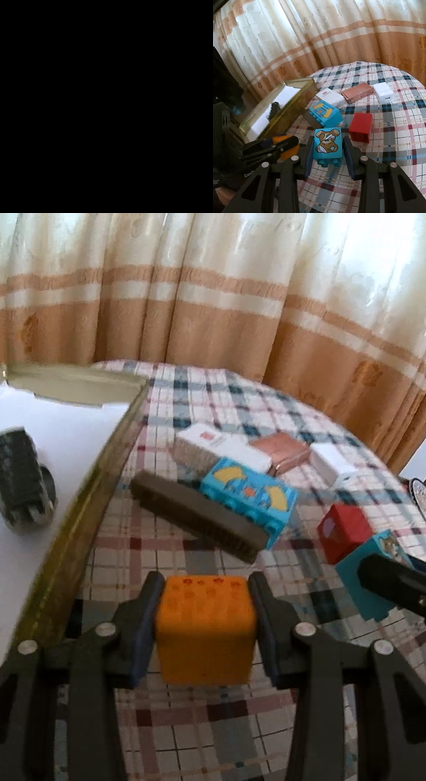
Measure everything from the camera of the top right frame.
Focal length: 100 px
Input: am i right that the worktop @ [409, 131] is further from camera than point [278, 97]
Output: No.
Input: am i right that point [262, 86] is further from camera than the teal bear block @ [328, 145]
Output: Yes.
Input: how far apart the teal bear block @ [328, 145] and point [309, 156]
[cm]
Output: Best guess: 2.6 cm.
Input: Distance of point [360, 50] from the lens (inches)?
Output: It's about 14.9 in away.
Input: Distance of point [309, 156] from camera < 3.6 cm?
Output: No.
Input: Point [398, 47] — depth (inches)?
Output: Looks like 12.8 in.
